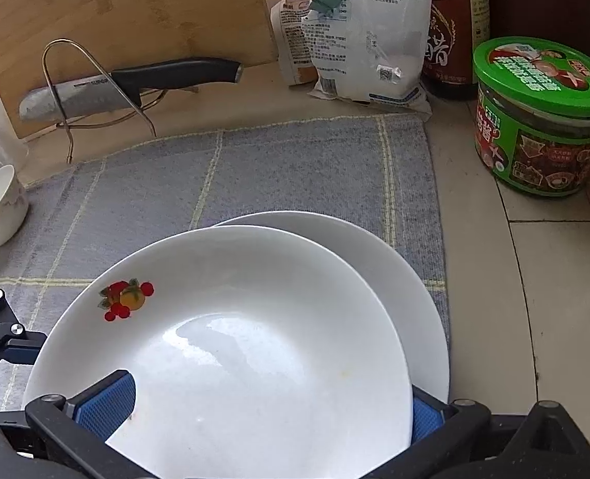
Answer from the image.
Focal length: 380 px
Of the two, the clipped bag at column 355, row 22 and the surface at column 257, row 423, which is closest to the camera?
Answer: surface at column 257, row 423
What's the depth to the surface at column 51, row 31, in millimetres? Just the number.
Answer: 306
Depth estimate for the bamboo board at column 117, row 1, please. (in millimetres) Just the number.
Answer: 287
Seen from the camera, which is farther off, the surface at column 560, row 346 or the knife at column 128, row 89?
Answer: knife at column 128, row 89
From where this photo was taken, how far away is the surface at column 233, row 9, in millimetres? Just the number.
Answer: 287
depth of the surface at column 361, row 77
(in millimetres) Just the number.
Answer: 294
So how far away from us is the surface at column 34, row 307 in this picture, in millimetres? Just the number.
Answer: 281
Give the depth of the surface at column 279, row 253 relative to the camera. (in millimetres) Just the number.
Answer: 158
